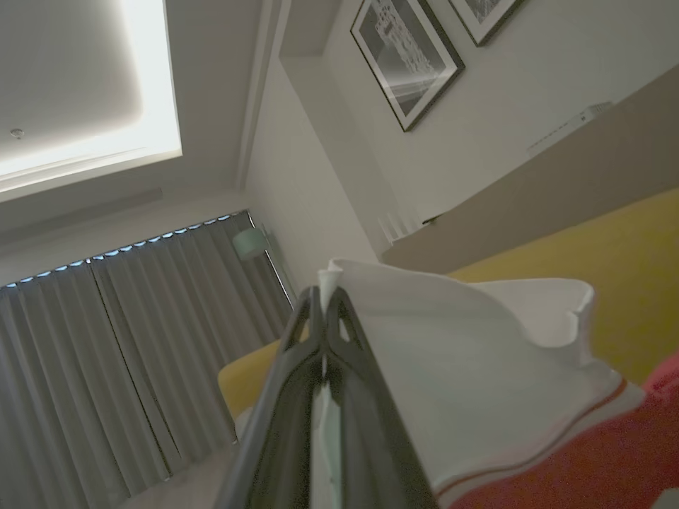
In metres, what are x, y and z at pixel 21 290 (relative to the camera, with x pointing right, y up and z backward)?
(-2.635, -0.297, -2.635)

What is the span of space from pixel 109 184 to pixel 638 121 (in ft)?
9.86

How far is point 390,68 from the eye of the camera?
5.154 feet

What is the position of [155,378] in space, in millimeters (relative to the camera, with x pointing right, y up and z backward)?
(-1569, -1057, -2794)

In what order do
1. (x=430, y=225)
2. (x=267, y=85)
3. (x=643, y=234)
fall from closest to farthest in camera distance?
(x=643, y=234) < (x=430, y=225) < (x=267, y=85)

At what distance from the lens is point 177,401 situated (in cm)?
280.0

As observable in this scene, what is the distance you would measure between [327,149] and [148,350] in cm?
232.5

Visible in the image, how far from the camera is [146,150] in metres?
2.49

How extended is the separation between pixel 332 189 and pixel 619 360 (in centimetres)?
151.0

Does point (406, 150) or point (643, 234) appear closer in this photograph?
point (643, 234)

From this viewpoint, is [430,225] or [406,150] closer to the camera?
[430,225]

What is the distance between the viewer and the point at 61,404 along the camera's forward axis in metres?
2.50

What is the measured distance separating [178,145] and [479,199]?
2.24m

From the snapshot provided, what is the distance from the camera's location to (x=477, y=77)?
128.9 centimetres

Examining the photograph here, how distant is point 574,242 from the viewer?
27.80 inches

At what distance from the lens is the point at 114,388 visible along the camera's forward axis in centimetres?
266.8

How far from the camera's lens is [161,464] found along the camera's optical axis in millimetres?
2620
